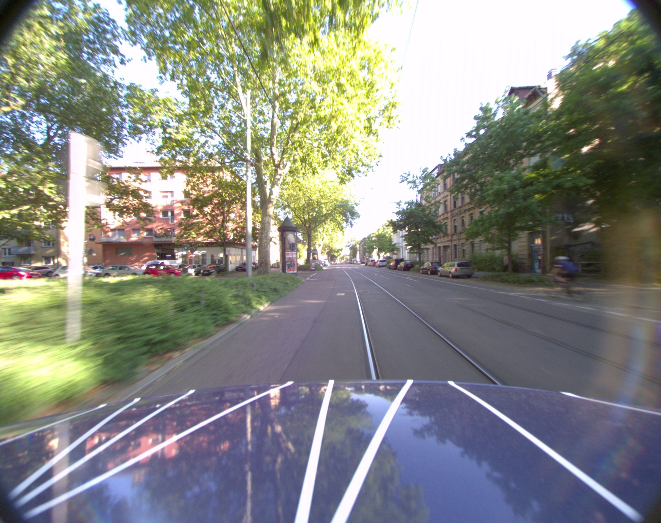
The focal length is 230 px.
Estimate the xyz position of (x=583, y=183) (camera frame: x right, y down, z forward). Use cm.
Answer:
(1215, -389, 1120)

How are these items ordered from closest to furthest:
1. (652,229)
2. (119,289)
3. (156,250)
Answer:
1. (119,289)
2. (652,229)
3. (156,250)

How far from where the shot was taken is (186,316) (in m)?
5.23

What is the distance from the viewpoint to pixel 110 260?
35105mm

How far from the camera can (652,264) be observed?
12.1 meters

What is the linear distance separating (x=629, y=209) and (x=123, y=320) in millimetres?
22101

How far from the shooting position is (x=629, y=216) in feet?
40.8

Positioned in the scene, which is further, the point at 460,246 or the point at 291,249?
the point at 460,246

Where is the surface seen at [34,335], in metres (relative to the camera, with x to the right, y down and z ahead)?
(-4.38, 1.05, 3.42)

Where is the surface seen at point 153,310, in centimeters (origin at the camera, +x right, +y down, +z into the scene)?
(-373, 98, 486)

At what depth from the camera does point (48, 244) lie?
35.2m

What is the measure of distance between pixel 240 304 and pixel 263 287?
268 cm

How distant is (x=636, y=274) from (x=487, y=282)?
694cm

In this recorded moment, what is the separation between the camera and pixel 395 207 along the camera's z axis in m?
29.2

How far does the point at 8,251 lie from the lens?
116ft

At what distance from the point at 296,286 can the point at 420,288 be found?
750 centimetres

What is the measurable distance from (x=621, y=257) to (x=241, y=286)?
20.2 metres

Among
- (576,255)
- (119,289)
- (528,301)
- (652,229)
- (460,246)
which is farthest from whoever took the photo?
(460,246)

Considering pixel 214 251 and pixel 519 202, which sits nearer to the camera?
pixel 519 202

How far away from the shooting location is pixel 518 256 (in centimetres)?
2135

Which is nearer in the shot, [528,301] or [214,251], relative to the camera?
[528,301]

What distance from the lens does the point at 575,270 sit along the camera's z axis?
8.30 metres

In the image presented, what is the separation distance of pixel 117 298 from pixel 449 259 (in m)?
37.6
